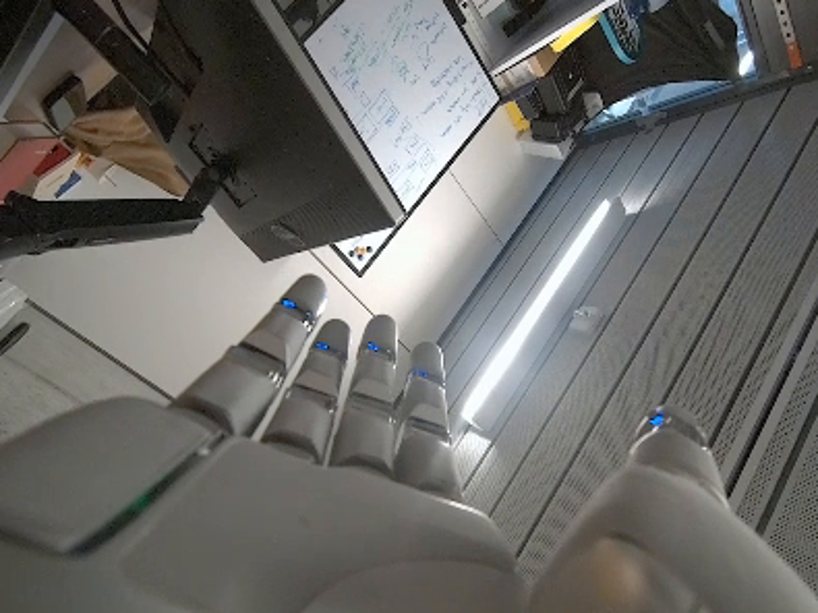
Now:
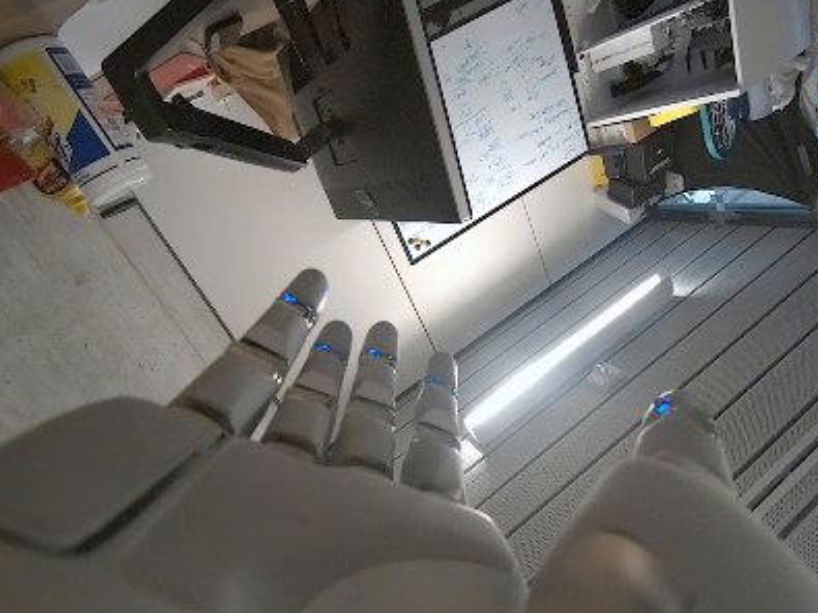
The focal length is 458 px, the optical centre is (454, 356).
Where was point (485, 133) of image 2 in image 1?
[392, 117]
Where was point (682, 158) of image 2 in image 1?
[594, 75]
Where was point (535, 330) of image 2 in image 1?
[502, 297]
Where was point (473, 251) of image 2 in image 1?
[417, 241]
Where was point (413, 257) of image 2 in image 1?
[359, 269]
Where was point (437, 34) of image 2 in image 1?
[310, 30]
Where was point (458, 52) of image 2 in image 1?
[337, 42]
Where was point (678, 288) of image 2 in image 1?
[629, 207]
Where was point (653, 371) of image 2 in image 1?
[630, 300]
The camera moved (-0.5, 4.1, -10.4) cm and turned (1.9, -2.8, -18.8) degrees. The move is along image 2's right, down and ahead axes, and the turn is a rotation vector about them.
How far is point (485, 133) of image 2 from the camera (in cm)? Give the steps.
In image 1: (392, 117)
Lens distortion: small, but non-square pixels can throw off triangulation
Depth ≈ 224.4 cm
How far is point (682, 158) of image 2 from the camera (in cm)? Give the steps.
In image 1: (594, 75)
Lens distortion: small, but non-square pixels can throw off triangulation
Depth ≈ 257.2 cm
